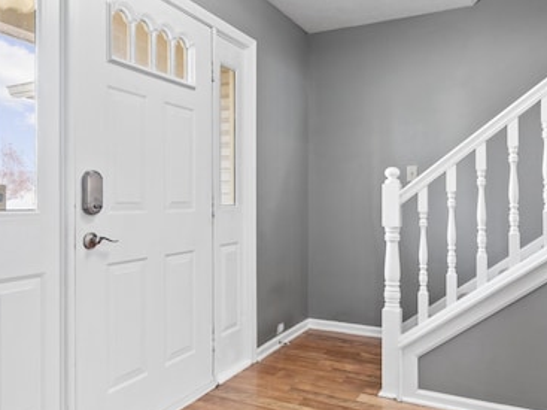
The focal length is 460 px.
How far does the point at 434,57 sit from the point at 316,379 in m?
2.50

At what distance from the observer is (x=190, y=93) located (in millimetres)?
2506

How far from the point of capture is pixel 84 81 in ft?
6.18

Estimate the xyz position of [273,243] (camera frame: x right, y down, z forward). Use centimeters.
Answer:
(0, 28, 342)

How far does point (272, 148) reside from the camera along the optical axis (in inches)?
133

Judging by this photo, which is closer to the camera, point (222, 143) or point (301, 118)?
point (222, 143)

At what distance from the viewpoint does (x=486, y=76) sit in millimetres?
3351

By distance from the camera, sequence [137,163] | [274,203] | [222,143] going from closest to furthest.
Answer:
[137,163] → [222,143] → [274,203]

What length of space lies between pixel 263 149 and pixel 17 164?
1807 mm

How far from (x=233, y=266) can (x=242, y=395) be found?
771mm

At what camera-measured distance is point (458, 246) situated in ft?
11.4

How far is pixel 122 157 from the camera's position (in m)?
2.09

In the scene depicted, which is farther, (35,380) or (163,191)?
(163,191)

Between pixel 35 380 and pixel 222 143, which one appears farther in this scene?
pixel 222 143

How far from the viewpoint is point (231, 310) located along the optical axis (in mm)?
2962

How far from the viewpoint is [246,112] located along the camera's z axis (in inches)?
119

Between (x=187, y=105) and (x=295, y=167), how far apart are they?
4.77ft

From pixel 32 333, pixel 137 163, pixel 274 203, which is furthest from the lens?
pixel 274 203

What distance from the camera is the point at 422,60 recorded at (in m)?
3.55

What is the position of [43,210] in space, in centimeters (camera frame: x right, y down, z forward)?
(-87, 2, 176)

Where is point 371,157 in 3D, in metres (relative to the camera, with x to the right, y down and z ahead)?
(0.81, -0.40, 3.76)

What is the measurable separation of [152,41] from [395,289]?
184cm

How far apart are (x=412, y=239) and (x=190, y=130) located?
2027mm
